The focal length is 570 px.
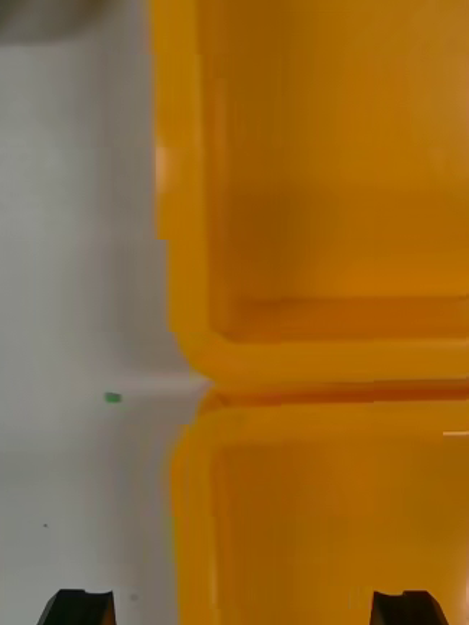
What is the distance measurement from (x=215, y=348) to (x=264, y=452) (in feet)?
0.312

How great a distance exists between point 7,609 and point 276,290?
0.224 metres

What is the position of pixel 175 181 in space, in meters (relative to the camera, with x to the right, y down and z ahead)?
(-0.020, -0.044, 0.194)

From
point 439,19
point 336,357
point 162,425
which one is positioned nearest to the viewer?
point 336,357

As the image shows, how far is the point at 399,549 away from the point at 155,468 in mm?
131

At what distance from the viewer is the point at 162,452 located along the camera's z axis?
0.284 meters

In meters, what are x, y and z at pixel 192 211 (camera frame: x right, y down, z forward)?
(-0.014, -0.034, 0.197)

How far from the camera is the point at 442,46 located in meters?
0.243

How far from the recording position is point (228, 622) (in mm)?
291

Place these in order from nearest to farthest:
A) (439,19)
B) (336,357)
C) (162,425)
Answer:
(336,357), (439,19), (162,425)

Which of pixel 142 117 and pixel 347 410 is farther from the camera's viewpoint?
pixel 142 117

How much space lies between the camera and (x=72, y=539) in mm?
293

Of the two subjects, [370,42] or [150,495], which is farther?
[150,495]

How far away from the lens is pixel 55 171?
260 mm

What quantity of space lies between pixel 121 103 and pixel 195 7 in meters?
0.077

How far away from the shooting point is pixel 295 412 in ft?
0.682

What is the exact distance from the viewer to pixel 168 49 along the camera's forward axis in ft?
0.612

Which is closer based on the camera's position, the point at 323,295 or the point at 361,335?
the point at 361,335

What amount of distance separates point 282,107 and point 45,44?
4.17 inches

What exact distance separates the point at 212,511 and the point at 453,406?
9.9 cm

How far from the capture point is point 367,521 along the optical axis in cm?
28.3

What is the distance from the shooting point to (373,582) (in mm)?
289

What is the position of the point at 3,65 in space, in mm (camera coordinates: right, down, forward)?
(-101, -108, 253)
